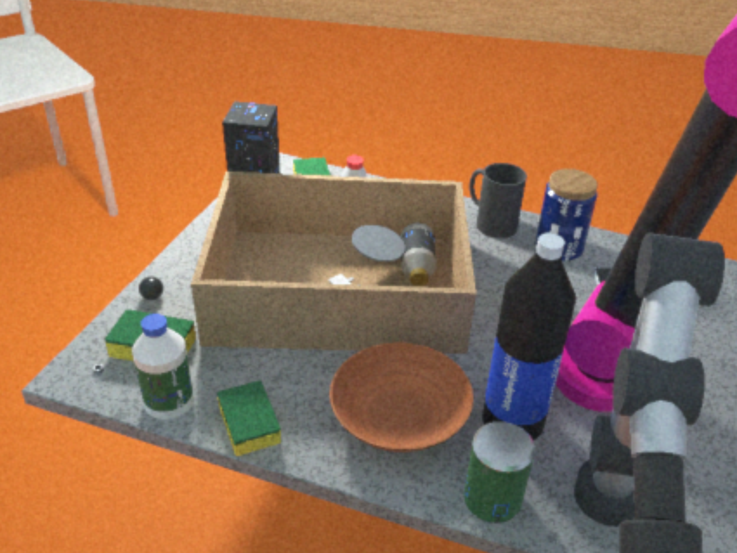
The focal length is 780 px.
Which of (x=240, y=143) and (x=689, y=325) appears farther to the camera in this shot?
(x=240, y=143)

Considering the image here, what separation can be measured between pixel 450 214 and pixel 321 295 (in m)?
0.357

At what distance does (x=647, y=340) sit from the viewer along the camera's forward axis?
29.84 inches

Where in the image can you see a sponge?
[248, 418]

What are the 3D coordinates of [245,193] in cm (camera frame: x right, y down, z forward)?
(-20.9, -14.2, 136.0)

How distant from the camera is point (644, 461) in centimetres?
71.7

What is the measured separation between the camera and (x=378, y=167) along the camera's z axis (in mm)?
2862

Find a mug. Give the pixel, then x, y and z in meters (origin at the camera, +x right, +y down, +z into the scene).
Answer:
(498,198), at (0.230, -0.138, 1.370)

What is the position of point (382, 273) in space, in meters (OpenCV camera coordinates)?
(0.024, -0.006, 1.330)

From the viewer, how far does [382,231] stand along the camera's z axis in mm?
1323

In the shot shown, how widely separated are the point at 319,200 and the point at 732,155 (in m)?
0.721

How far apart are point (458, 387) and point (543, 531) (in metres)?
0.231

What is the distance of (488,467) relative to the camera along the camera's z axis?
35.16 inches

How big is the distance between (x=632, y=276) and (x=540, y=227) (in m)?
0.405

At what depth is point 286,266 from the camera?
133.8 centimetres

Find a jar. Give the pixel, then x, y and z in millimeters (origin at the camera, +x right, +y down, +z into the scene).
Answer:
(567, 210), at (337, -112, 1301)

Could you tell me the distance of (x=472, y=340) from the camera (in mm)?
1209

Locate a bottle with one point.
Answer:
[162, 370]

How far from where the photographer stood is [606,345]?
1033 mm
